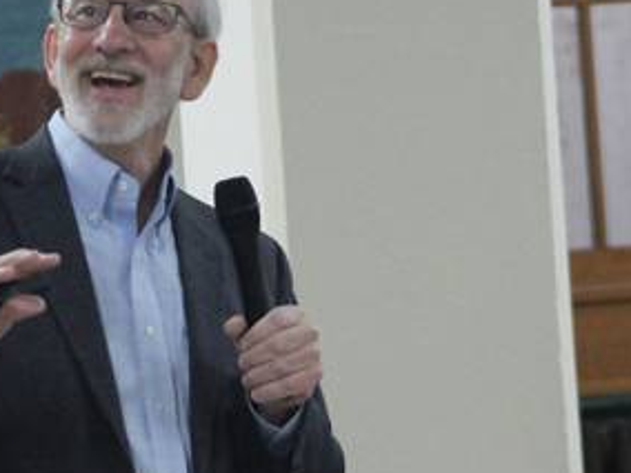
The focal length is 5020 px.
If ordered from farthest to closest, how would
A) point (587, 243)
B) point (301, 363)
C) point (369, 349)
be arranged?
point (587, 243) → point (369, 349) → point (301, 363)

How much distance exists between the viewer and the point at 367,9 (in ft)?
26.1

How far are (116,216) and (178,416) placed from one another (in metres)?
0.27

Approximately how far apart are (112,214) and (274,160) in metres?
2.88

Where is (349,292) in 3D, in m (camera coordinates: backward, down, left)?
(-7.95, 0.09, -0.05)

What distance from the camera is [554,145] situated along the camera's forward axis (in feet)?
26.6

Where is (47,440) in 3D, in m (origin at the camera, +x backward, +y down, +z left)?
(-4.72, 0.19, 0.25)

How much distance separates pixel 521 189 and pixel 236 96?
0.53 metres

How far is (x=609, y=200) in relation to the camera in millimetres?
11790

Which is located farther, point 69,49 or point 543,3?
point 543,3

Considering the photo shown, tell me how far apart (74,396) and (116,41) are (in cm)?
42

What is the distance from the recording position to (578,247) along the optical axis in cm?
1179

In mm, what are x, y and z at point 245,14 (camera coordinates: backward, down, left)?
(-8091, -358, 113)

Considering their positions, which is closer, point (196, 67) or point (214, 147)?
point (196, 67)

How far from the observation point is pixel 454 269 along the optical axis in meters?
8.00

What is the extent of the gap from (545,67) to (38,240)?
320cm

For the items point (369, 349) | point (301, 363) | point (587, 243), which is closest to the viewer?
point (301, 363)

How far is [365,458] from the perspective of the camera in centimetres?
797

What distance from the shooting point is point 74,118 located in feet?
16.4

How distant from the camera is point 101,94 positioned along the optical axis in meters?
4.97

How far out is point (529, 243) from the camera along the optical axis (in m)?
8.02

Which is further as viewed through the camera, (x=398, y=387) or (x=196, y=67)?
(x=398, y=387)

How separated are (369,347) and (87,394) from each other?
3211 mm
